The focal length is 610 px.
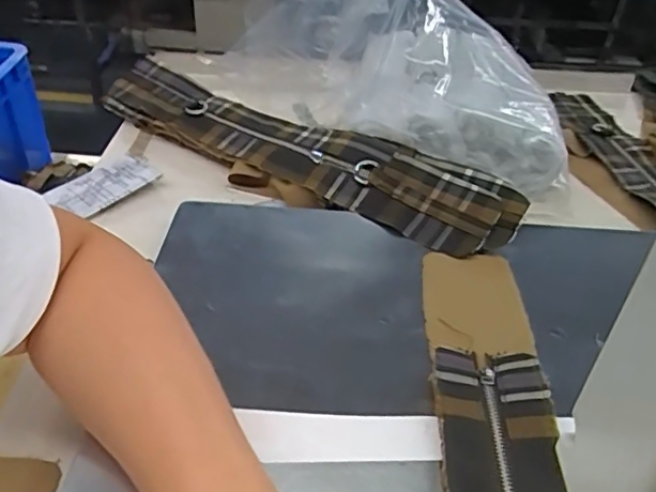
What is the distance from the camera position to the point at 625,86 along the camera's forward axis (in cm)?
76.0

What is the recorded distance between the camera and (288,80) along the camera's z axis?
2.260 ft

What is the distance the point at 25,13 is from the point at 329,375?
268.6 cm

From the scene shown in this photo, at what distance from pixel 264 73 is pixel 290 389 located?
17.02 inches

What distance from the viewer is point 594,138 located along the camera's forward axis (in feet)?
2.171

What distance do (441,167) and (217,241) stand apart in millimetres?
201

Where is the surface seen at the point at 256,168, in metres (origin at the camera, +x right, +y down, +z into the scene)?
(-0.067, -0.073, 0.573)

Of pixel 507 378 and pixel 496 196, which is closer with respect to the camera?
pixel 507 378

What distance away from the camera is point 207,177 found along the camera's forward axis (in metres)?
0.594

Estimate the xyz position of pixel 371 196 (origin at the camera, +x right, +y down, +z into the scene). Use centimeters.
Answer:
(3.8, -4.3, 52.5)

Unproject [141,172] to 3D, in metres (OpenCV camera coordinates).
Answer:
(-0.178, -0.070, 0.585)

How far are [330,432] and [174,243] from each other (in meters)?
0.205

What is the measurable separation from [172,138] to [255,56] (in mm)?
143

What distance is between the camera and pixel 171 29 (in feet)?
7.337

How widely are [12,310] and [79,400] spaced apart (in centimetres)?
5.9

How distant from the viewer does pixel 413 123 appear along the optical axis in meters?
0.555

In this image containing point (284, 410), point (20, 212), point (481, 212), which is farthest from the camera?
point (481, 212)

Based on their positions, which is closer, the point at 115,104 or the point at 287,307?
the point at 287,307

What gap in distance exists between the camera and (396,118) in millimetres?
562

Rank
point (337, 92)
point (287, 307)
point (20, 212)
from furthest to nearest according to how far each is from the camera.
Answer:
point (337, 92) > point (287, 307) > point (20, 212)

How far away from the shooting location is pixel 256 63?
698 millimetres

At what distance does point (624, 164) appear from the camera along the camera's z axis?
2.000 ft

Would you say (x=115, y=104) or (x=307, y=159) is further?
(x=115, y=104)
